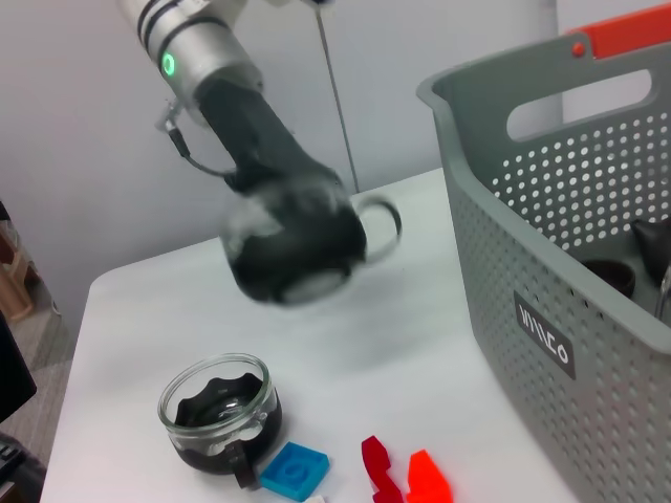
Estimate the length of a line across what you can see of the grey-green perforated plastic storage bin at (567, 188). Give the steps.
True size ≈ 26.5 cm
Edges: (544, 42), (544, 451)
Size in the image = 451 - 42 = 409 px
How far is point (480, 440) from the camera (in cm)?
38.7
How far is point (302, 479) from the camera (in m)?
0.381
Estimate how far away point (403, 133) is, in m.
0.815
